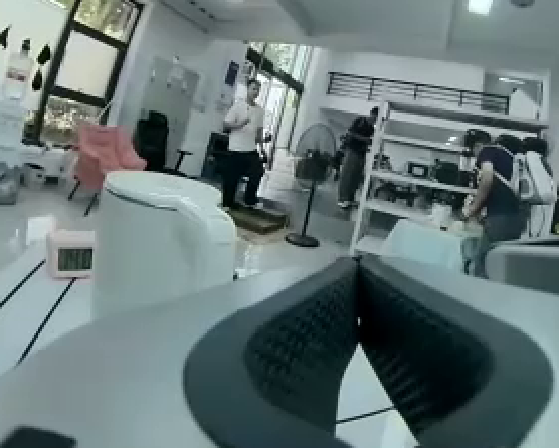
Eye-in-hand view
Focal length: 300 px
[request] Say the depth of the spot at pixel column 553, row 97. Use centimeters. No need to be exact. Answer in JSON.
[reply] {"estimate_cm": 241}
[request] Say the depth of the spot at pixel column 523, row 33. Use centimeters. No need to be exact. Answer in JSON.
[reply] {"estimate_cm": 213}
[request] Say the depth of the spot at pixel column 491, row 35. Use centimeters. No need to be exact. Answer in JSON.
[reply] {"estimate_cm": 243}
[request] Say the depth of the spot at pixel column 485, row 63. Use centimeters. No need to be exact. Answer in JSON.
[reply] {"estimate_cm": 274}
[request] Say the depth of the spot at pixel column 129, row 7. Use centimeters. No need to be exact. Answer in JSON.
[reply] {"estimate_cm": 345}
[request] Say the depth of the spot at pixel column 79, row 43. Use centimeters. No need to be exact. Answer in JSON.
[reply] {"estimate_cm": 320}
